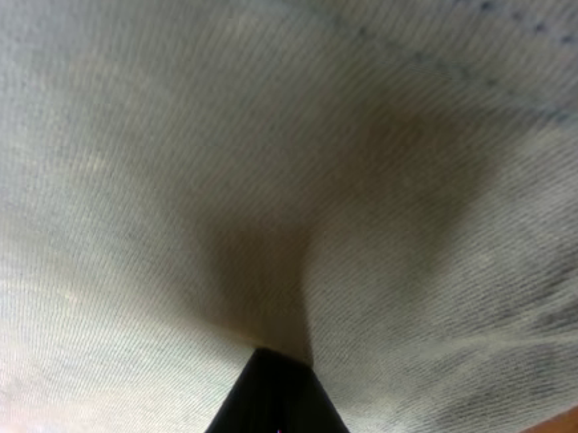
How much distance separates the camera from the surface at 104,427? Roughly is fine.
0.14 meters

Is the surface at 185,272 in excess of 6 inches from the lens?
No

